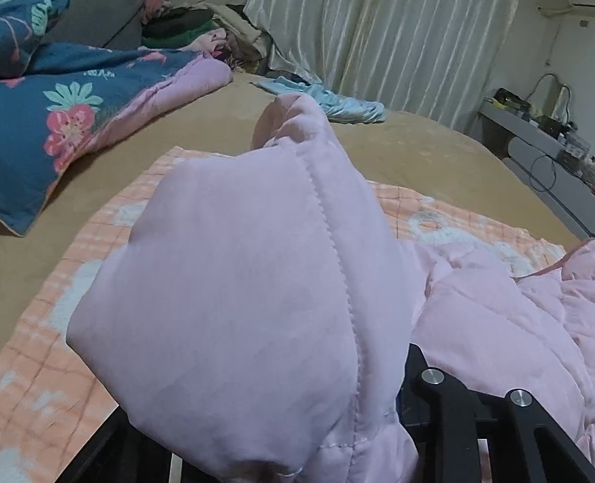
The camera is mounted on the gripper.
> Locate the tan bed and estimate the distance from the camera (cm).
[214, 119], 77.7 centimetres
